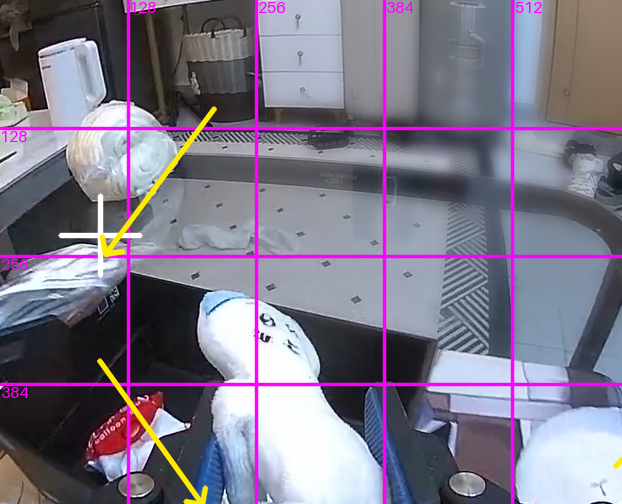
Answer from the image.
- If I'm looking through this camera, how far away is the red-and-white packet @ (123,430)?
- About 21.5cm
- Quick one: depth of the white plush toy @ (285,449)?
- About 8.8cm
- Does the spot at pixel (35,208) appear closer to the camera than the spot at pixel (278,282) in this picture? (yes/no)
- No
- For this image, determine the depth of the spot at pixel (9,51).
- About 213.7cm
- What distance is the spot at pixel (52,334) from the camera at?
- About 15.6cm
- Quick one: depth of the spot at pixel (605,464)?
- About 21.0cm
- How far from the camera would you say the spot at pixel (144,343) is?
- About 27.1cm
